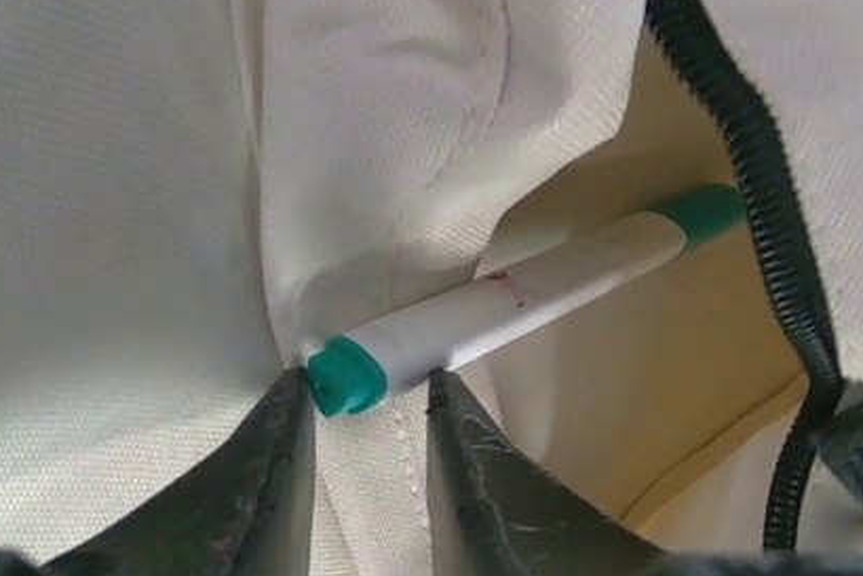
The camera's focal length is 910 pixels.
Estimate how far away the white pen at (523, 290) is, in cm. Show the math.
Physical span ~ 1.2 cm
Edges: (513, 265), (539, 327)
Span in pixels = sqrt((539 - 513)**2 + (327 - 265)**2) = 67 px
Distance = focal length * physical span / span in pixels = 910 * 1.2 / 67 = 16.3 cm
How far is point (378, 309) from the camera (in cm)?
14.3
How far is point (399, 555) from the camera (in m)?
0.18
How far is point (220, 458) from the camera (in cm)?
10.3
